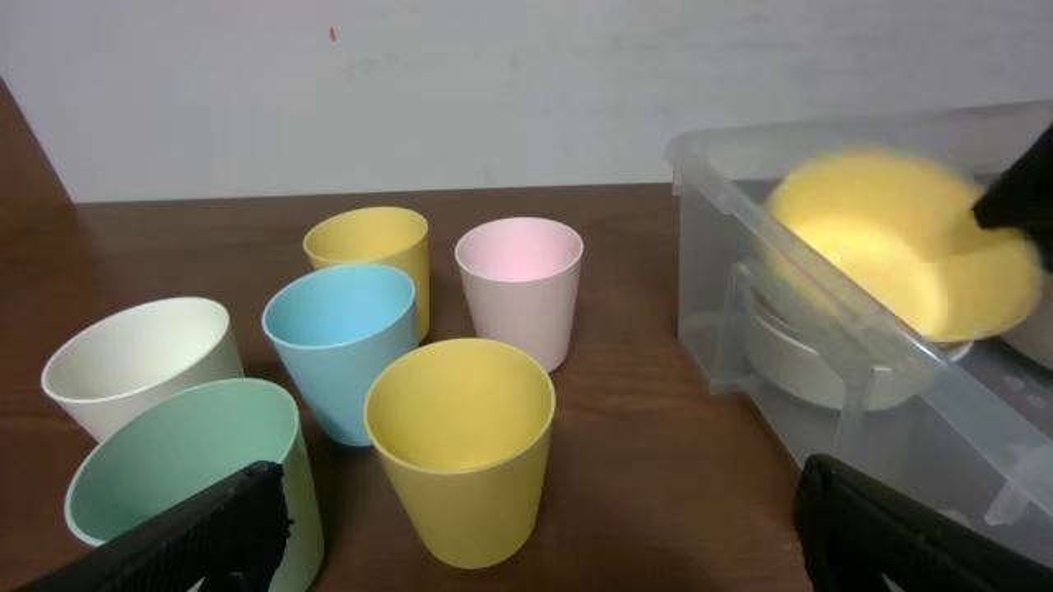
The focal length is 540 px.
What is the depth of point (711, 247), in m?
0.30
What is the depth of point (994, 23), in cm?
50.0
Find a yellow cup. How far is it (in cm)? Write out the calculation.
Position in the image: (463, 397)
Edges: (428, 345), (525, 539)
Apparent size = √((525 − 428)² + (539 − 345)²) = 217 px
Actual size ≈ 9.7 cm
Depth = focal length × actual size / apparent size = 540 × 9.7 / 217 = 24.1 cm
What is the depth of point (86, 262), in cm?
48.8
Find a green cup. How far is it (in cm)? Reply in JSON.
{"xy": [224, 426], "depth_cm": 23.3}
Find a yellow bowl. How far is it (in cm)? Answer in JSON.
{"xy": [872, 203], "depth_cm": 30.1}
